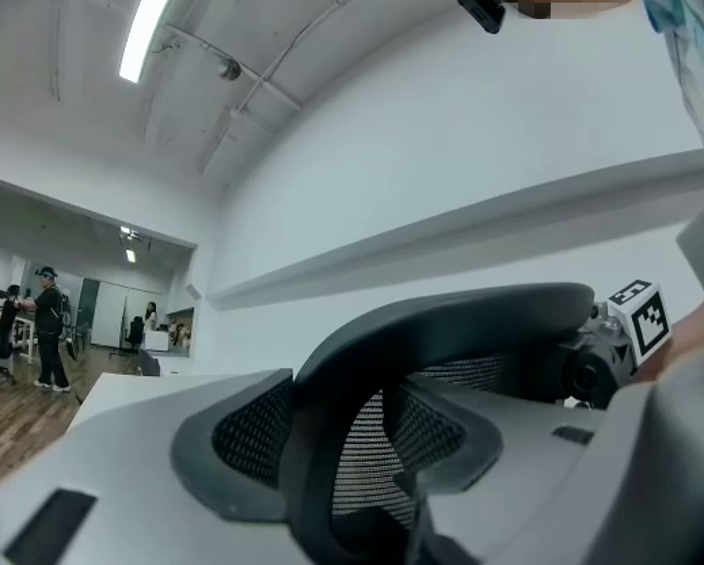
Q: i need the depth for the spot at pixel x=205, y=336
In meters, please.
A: 1.920 meters
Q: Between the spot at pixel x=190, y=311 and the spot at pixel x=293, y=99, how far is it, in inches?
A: 136.3 inches
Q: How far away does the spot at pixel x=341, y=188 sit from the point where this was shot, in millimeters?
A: 923 millimeters
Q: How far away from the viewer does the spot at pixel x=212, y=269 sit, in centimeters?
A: 197.1 centimeters
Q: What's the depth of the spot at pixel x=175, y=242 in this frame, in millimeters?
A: 1943 millimeters
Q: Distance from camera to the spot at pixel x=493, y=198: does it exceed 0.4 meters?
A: Yes
